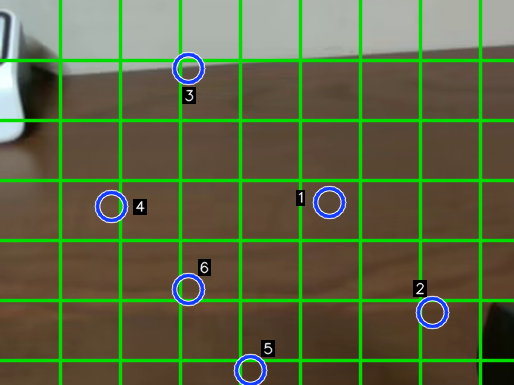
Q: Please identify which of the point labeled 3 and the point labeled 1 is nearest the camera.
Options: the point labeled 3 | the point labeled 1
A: the point labeled 1
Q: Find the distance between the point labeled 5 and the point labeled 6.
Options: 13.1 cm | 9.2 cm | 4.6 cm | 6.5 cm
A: 6.5 cm
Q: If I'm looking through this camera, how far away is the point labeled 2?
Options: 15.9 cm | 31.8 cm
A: 31.8 cm
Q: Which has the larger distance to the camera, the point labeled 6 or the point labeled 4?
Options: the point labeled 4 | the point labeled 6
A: the point labeled 4
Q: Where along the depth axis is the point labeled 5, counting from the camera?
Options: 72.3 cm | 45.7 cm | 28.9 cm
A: 28.9 cm
